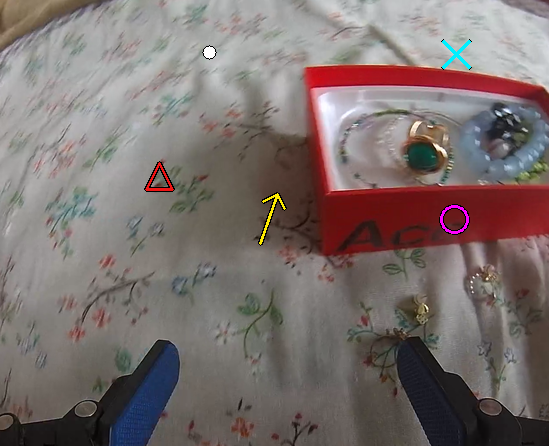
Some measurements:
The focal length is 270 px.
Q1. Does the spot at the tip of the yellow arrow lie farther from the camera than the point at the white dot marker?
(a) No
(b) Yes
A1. (a) No

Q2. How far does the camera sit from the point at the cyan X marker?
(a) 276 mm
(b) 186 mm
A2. (a) 276 mm

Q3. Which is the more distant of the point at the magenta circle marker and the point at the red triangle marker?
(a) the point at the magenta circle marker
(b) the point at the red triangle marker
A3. (b) the point at the red triangle marker

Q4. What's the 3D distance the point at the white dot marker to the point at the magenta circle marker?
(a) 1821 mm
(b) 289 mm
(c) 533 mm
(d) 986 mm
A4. (b) 289 mm

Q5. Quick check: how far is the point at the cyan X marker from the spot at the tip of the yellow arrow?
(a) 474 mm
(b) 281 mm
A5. (b) 281 mm

